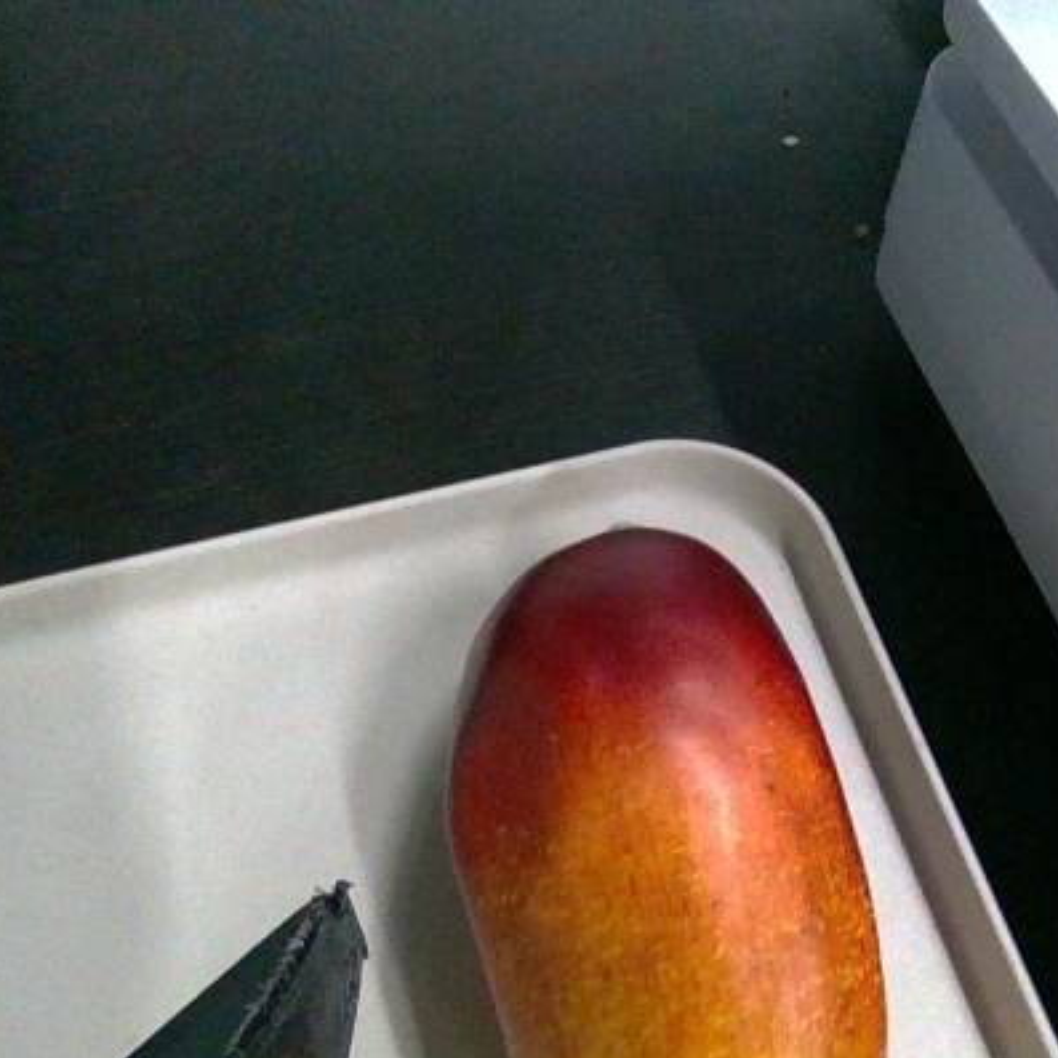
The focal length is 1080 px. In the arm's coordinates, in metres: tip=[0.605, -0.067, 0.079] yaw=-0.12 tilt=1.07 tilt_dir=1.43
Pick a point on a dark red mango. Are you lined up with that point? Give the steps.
Dark red mango: at (667, 907)
Spot straight below the gripper: (754, 1004)
Gap right in the image ≈ -0.011 m
Gap up in the image ≈ 0.012 m
Image right, in the arm's axes = (cos(yaw), sin(yaw)) = (cos(-0.12), sin(-0.12)) = (0.993, -0.120)
Image up, in the arm's axes = (-sin(yaw), cos(yaw)) = (0.120, 0.993)
Move = gap right · image right + gap up · image up = -0.011 · (0.993, -0.120) + 0.012 · (0.120, 0.993) = (-0.009, 0.013) m
Goal = tip + move = (0.605, -0.067) + (-0.009, 0.013) = (0.596, -0.054) m
Distance to move = √((-0.009)² + 0.013²) = 0.016 m
Lined up (within 0.02 m)? 0.016 < 0.02, so yes
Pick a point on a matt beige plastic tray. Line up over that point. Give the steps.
Matt beige plastic tray: at (57, 800)
Spot straight below the gripper: (754, 1004)
Gap right in the image ≈ -0.126 m
Gap up in the image ≈ 0.050 m
Image right, in the arm's axes = (cos(yaw), sin(yaw)) = (cos(-0.12), sin(-0.12)) = (0.993, -0.120)
Image up, in the arm's axes = (-sin(yaw), cos(yaw)) = (0.120, 0.993)
Move = gap right · image right + gap up · image up = -0.126 · (0.993, -0.120) + 0.050 · (0.120, 0.993) = (-0.119, 0.065) m
Goal = tip + move = (0.605, -0.067) + (-0.119, 0.065) = (0.486, -0.002) m
Distance to move = √((-0.119)² + 0.065²) = 0.136 m
Lined up before the move (within 0.02 m)? 0.136 ≥ 0.02, so no
